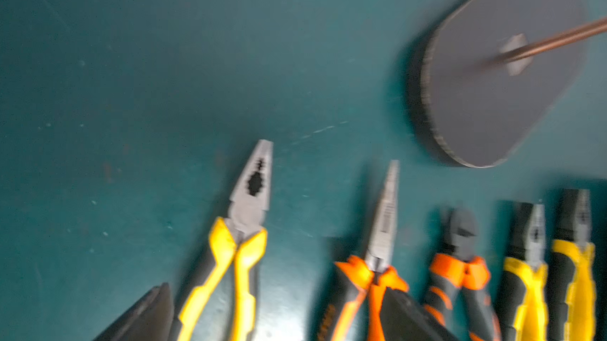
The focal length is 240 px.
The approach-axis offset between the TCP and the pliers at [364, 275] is 53 mm.
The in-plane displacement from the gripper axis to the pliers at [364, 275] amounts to 61 mm to the right and 49 mm down.
